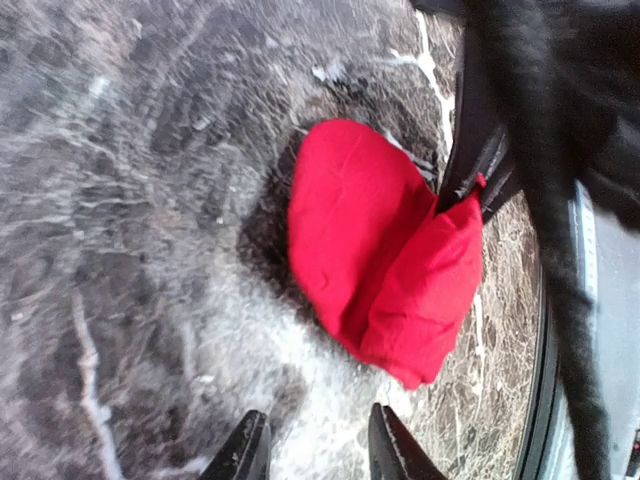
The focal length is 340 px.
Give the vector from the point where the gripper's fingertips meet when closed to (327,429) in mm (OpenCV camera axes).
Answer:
(4, 18, 24)

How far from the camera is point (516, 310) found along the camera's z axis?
6.94 inches

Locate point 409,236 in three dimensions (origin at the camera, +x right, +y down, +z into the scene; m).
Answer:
(0.038, -0.002, 0.129)

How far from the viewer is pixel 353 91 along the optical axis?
0.14 meters

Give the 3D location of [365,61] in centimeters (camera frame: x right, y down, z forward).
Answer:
(2.6, -8.6, 14.9)

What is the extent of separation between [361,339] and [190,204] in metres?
0.07

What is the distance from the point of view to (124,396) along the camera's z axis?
0.285 ft

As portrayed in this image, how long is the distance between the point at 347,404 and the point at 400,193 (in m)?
0.08

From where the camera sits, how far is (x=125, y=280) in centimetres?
9.3

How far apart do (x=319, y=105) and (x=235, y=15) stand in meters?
0.06

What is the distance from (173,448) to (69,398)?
37 millimetres

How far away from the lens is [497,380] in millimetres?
162

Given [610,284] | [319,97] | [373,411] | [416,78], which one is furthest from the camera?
[610,284]

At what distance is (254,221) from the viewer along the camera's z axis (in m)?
0.11

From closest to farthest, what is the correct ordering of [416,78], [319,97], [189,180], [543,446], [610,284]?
[189,180], [319,97], [416,78], [543,446], [610,284]

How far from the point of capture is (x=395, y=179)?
0.431 ft

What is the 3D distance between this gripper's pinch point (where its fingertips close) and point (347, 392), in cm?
3.3

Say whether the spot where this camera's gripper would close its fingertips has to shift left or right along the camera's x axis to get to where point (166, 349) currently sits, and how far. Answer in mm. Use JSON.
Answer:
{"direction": "left", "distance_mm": 47}

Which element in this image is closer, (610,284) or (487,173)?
(487,173)

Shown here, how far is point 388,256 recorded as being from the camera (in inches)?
4.89

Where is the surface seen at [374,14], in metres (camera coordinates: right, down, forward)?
(0.034, -0.125, 0.159)

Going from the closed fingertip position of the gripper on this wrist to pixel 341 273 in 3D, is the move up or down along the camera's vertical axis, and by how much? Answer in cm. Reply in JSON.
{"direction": "up", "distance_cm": 4.1}

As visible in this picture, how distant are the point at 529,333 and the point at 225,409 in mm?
184

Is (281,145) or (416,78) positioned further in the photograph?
(416,78)

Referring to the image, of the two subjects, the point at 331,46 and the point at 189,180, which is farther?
the point at 331,46

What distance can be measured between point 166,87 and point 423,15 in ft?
0.56

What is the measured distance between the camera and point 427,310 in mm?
105
